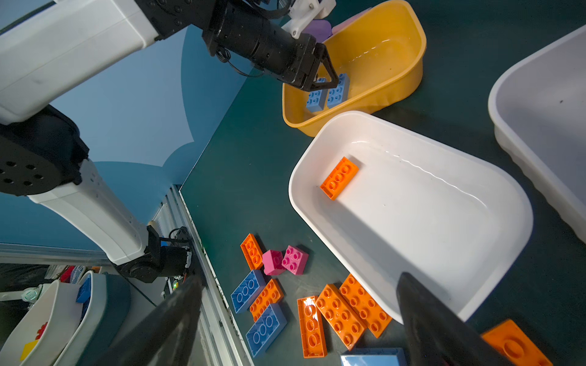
If you rotated this photo by 180 degrees, would the blue brick near (271, 322) be the lower of the two, compared with the pink lego near (294, 262)?
Answer: no
Scanning the image from left to right, would you reach the blue lego near (251, 286) before or after the gripper?
Answer: before
